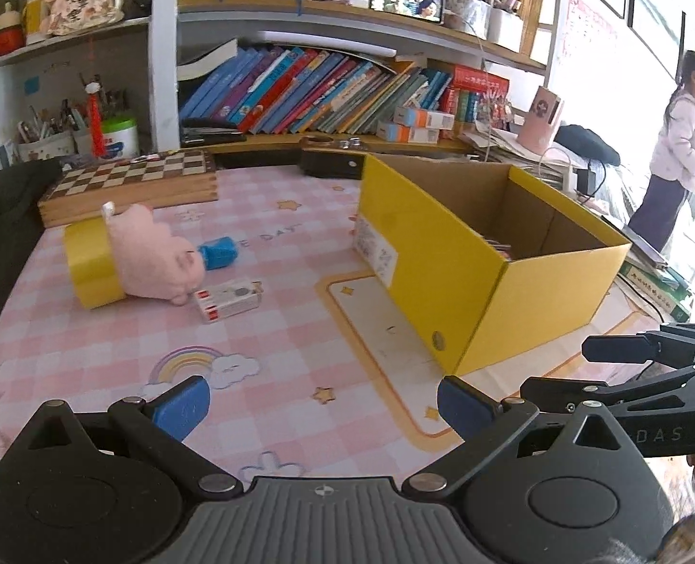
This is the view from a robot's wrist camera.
The z-distance from the camera to pixel 574,249 is 0.377 m.
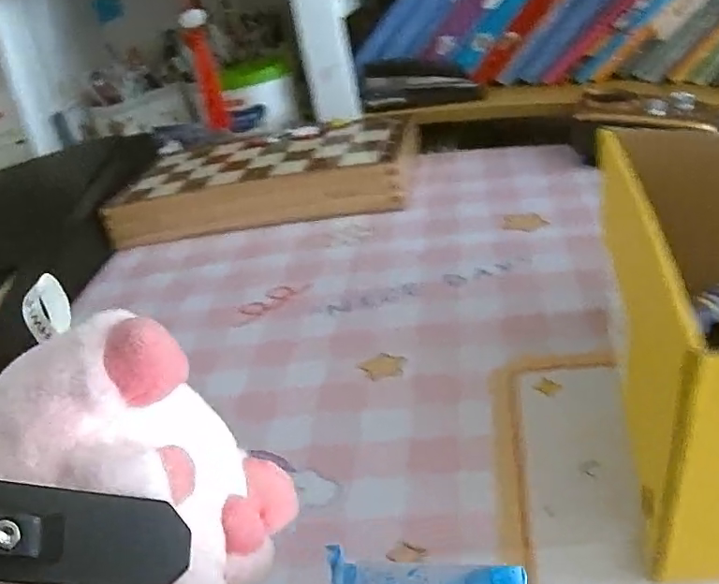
The z-distance from the camera to pixel 473,92 is 0.721 m.
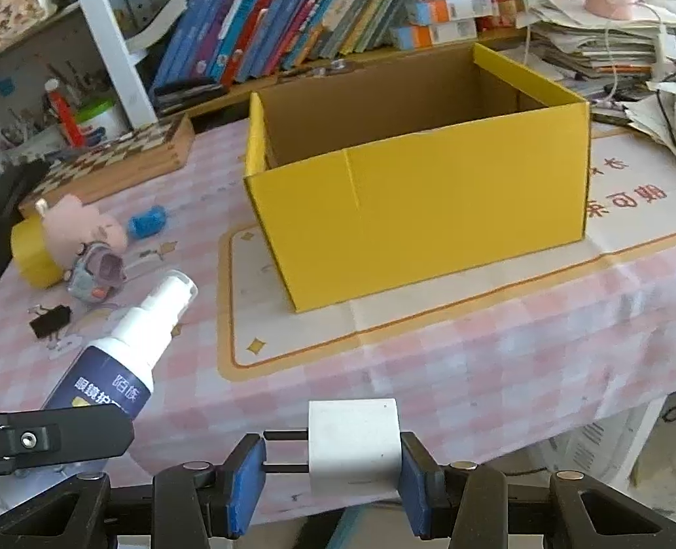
The z-distance from the camera to pixel 624,189 is 0.401 m.
